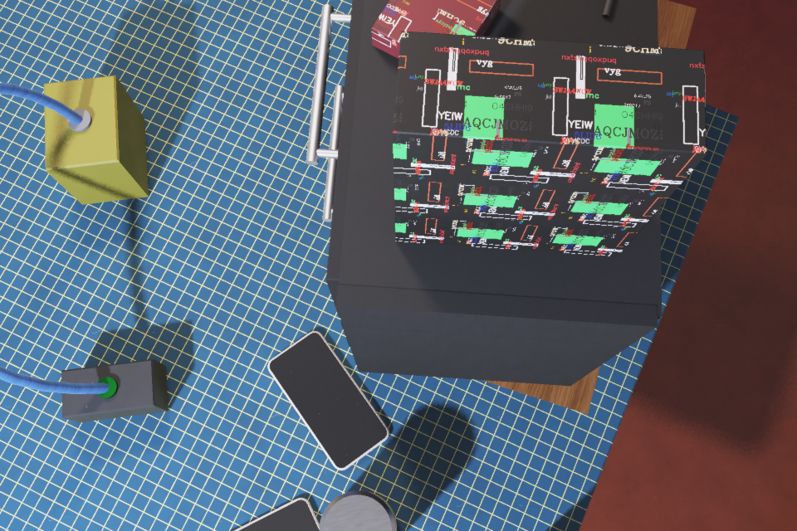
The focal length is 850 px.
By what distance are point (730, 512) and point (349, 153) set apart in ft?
4.609

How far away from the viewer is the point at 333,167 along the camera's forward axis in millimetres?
929

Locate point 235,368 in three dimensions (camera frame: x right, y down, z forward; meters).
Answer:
(-0.185, 0.117, 0.965)

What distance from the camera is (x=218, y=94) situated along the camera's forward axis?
105.7 cm

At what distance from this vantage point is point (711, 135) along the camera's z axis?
103.8 cm

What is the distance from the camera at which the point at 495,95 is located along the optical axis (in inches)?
18.23

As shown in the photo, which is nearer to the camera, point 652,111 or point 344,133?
point 652,111

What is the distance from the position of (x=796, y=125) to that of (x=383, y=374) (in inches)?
56.87

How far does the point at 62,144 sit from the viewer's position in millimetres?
918

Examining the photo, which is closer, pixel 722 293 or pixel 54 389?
pixel 54 389

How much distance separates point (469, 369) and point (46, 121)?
0.529 metres

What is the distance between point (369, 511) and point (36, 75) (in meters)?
0.682

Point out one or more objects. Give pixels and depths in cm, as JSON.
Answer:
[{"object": "phone", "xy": [328, 400], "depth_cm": 94.7}]

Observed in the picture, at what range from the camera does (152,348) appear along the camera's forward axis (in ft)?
3.188

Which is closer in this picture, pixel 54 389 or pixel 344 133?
pixel 344 133

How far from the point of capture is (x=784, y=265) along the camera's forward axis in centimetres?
187.8

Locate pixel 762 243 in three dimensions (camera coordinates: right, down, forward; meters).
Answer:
(0.809, -0.049, 1.892)

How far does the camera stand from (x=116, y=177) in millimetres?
954
